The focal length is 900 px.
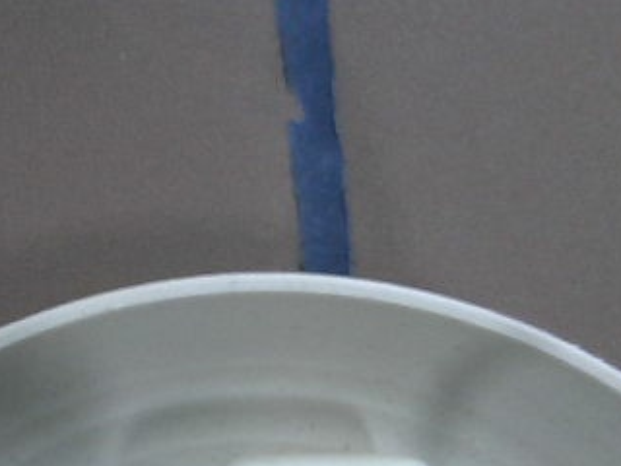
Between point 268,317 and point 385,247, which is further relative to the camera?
point 385,247

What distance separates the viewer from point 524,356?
0.14 metres

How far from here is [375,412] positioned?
151mm

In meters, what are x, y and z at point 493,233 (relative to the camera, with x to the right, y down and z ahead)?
(0.033, 0.000, 0.169)

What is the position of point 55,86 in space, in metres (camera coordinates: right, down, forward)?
(-0.046, -0.027, 0.163)

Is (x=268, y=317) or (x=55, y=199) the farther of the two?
(x=55, y=199)

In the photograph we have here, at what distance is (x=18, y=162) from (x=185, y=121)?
0.03 m

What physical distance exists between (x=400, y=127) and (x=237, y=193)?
0.03m

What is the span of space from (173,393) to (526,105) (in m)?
0.08

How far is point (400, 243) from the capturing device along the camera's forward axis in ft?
0.55

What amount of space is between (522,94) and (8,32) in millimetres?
94

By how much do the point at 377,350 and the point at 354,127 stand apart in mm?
45

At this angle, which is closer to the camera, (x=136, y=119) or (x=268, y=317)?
(x=268, y=317)

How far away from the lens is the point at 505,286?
0.550ft

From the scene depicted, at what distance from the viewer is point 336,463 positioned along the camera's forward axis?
5.57 inches

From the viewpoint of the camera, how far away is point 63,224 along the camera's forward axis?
160 mm

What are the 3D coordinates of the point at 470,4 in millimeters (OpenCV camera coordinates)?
(29, -41, 174)

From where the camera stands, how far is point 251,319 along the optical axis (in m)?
0.14

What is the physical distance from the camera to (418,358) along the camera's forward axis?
0.475 ft

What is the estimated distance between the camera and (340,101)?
169 millimetres

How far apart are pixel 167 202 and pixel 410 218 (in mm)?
44
